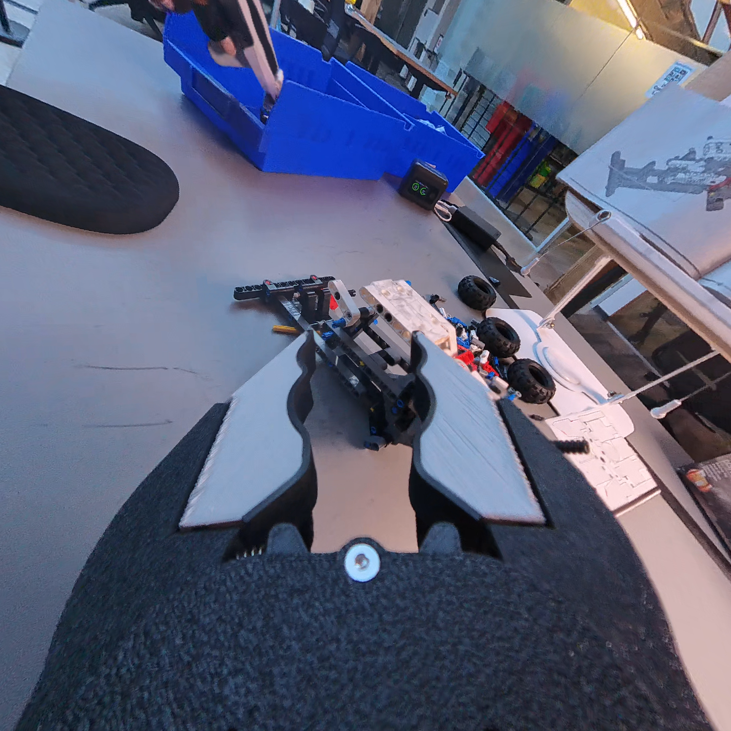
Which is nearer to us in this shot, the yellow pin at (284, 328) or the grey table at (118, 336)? the grey table
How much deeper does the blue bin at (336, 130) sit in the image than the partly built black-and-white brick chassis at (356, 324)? 20.5 cm
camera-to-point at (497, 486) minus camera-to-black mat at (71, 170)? -15.7 cm
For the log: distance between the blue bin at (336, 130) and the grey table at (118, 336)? 39.2 cm
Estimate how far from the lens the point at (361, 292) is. 19.1 cm
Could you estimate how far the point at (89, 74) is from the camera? 35.0 cm
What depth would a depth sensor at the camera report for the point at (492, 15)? 410.0 cm
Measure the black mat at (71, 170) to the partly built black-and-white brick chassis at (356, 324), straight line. 24.0 cm
